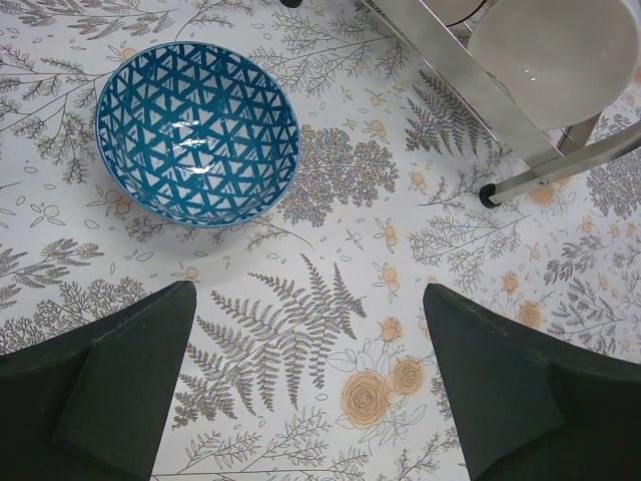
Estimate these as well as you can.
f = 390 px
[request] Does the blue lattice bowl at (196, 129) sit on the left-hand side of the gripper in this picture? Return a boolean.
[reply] true
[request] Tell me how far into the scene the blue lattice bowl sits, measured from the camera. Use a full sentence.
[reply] In this image, the depth of the blue lattice bowl is roughly 27.6 cm.
